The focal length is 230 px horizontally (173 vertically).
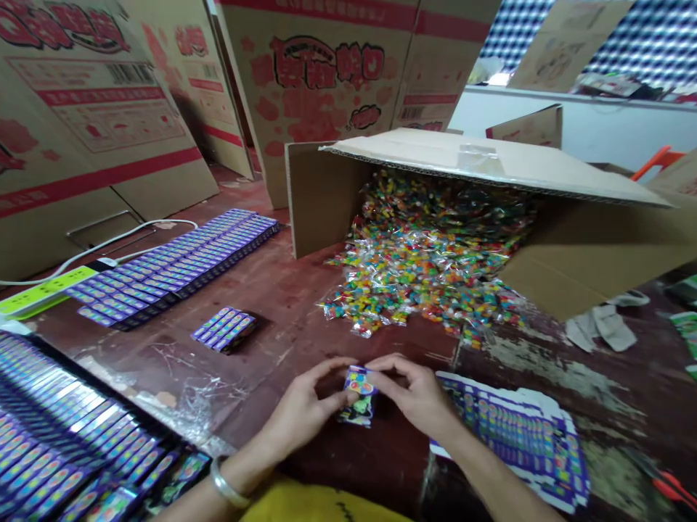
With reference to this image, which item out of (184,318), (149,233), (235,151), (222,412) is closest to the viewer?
(222,412)

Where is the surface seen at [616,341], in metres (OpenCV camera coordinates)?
(0.563, 0.227, 0.480)

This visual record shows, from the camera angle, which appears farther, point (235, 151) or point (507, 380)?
point (235, 151)

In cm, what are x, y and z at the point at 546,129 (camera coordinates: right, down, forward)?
(151.4, -134.0, 172.3)

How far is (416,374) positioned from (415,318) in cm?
20.2

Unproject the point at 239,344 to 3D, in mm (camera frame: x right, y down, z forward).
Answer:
(-202, 207, 426)

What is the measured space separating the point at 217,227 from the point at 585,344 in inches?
37.01

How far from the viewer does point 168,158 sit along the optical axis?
660 mm

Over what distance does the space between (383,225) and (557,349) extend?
1.715 feet

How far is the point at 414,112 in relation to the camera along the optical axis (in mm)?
740

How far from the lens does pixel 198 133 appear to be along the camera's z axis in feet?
3.281

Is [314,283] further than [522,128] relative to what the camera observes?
No

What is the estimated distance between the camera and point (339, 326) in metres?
0.466

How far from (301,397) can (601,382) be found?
546 millimetres

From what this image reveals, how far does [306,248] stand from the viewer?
1.758ft

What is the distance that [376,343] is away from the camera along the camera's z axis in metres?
0.444

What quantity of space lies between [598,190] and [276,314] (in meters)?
0.548

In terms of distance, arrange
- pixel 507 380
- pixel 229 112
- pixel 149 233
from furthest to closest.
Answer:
1. pixel 229 112
2. pixel 149 233
3. pixel 507 380

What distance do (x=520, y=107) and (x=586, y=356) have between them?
265.7cm

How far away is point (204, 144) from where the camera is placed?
1043 mm

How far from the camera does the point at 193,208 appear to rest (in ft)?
2.540

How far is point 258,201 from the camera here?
2.729 feet
